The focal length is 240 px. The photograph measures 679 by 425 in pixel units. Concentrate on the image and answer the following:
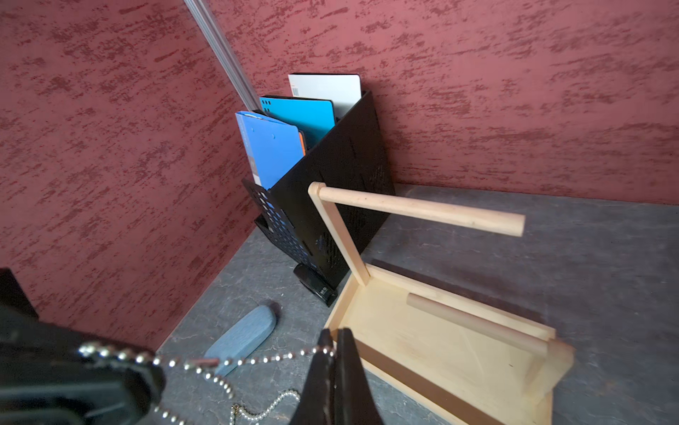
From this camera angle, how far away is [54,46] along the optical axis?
42.3cm

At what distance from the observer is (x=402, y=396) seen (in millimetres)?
349

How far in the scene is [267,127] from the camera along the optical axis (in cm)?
39.8

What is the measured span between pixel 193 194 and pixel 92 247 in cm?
22.1

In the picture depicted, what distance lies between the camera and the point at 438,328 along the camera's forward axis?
0.39 metres

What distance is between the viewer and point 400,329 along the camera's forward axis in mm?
405

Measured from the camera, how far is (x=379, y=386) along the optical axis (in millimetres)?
367

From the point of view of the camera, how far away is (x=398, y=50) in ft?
1.42

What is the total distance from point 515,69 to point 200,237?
0.78 meters

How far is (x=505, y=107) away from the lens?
0.41 meters

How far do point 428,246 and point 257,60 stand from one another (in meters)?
0.60

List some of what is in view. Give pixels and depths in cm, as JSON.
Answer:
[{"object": "crossbar", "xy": [422, 211], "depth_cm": 24.4}]

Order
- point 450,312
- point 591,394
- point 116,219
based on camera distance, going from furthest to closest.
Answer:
point 116,219, point 591,394, point 450,312

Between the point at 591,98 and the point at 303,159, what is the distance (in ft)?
1.41

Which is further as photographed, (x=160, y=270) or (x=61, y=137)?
(x=160, y=270)

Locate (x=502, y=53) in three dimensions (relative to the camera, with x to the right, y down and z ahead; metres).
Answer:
(0.254, -0.218, 0.362)

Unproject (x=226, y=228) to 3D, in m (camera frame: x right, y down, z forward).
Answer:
(-0.335, 0.058, 0.731)

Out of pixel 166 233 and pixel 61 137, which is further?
pixel 166 233
